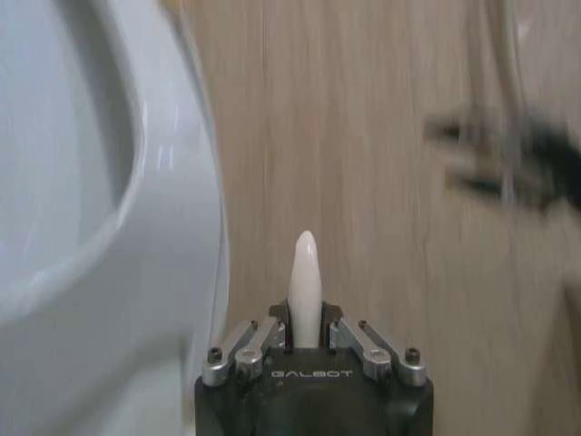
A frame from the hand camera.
Tell me how far into the scene the surface at (468, 173) sits, measured from the camera. Answer in inches. Reply in plain English. 17.9 in.
Judging by depth only, is the surface at (44, 341) nearer to the viewer than the surface at (420, 43)? Yes
hey which is further back, the surface at (359, 79) or the surface at (3, 275)
Reply in plain English. The surface at (359, 79) is further.
